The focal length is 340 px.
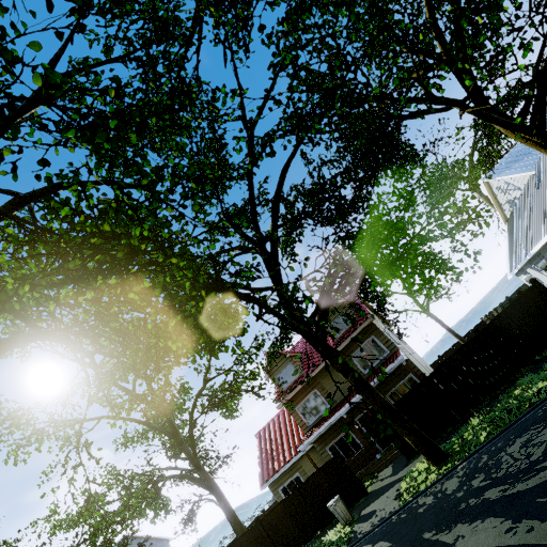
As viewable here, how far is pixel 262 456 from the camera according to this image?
24188mm

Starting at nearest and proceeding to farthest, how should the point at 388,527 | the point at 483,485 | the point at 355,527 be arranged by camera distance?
the point at 483,485, the point at 388,527, the point at 355,527

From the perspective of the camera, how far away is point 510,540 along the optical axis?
16.2 feet

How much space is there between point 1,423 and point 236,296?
64.0ft

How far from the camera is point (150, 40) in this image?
1209cm

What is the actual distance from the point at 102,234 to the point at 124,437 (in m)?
25.4

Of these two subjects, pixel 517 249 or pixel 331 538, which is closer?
pixel 331 538

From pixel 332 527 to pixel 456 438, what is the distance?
6.89 metres

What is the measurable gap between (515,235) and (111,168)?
29137 mm

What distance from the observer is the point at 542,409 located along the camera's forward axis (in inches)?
340

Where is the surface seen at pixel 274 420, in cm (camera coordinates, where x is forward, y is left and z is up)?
(2609, -3, -1167)

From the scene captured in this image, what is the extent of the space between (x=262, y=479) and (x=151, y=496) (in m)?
8.01

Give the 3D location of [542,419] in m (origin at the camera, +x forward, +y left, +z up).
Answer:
(8.05, -6.47, -3.55)

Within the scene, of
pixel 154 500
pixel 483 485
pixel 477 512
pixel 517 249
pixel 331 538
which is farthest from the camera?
pixel 517 249

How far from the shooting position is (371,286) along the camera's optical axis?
24.9 feet

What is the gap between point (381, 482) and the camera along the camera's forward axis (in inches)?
567

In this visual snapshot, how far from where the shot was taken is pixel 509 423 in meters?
9.53

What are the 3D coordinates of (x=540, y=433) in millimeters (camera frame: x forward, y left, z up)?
(7451, -5967, -3607)

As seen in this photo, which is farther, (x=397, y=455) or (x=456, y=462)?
(x=397, y=455)

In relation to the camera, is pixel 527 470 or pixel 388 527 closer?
pixel 527 470

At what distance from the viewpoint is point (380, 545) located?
8.56 meters

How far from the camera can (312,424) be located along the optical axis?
68.9 ft

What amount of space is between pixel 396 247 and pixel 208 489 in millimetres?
20187
